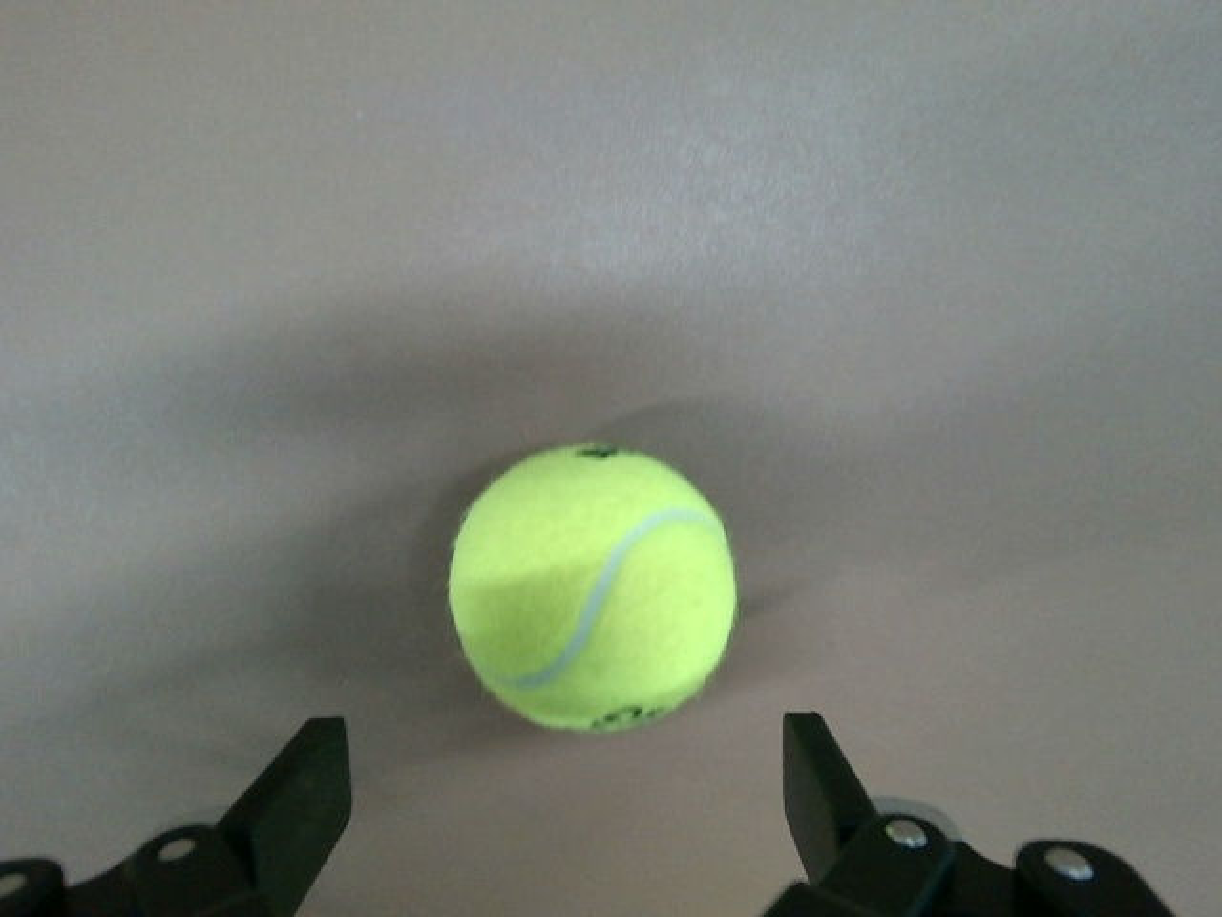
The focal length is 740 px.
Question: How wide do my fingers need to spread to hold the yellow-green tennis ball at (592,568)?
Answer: about 2.6 inches

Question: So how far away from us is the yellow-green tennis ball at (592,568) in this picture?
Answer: about 6.2 inches

